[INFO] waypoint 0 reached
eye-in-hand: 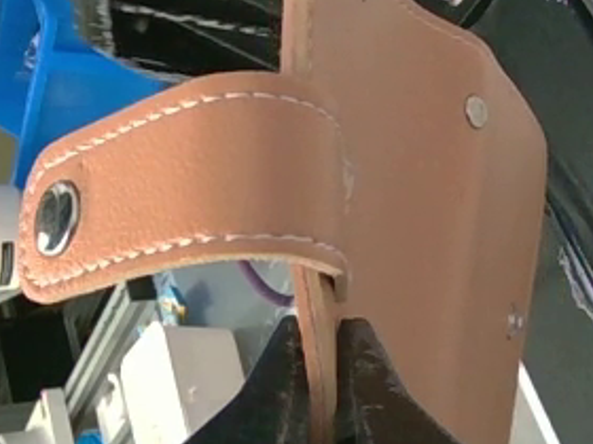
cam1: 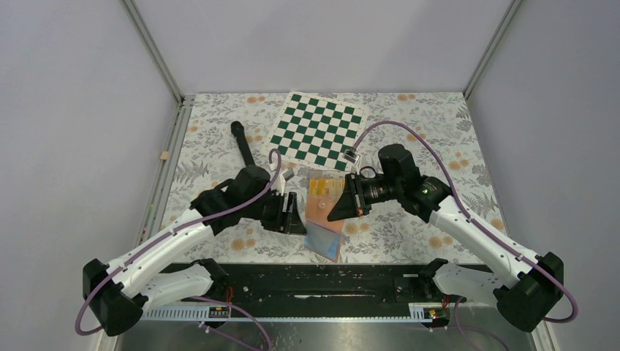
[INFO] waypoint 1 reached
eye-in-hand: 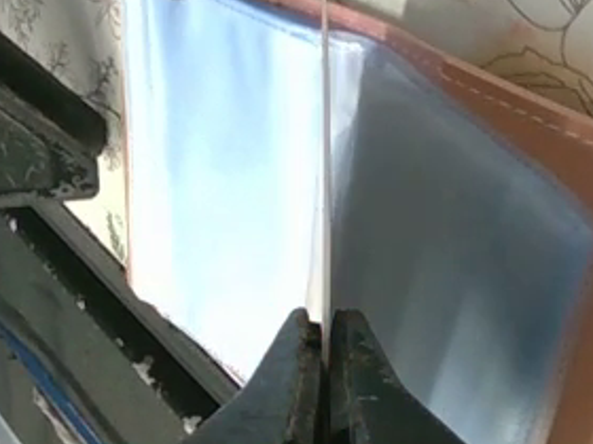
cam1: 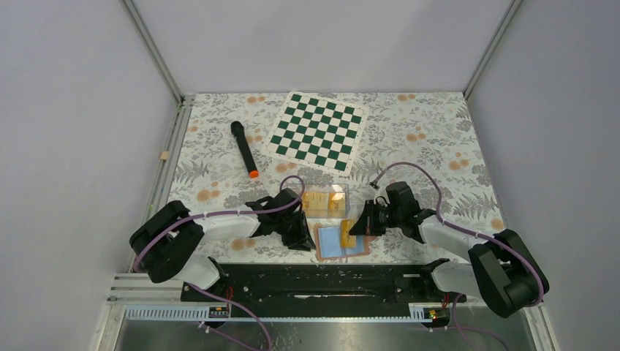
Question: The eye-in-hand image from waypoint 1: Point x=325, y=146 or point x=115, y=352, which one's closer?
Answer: point x=325, y=146

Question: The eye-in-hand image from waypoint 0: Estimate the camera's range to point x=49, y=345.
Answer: 298.6 cm

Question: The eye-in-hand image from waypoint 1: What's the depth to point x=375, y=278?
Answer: 17.2 cm

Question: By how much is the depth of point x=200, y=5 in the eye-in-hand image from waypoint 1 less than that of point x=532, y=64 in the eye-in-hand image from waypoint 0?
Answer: 24.0 cm

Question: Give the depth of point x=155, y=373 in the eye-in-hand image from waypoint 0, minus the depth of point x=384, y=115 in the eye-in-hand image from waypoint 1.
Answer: 52.2 cm

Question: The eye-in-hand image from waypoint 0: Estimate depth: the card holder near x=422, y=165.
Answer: 17.7 cm

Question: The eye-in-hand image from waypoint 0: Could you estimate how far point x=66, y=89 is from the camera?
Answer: 75.4 cm

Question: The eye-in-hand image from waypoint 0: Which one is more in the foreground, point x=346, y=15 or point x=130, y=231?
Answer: point x=130, y=231

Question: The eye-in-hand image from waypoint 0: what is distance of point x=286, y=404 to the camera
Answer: 10.3 cm

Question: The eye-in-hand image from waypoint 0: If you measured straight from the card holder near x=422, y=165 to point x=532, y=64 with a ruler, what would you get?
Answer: 27.4 cm

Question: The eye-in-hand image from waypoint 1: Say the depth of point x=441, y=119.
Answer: 15.0 cm

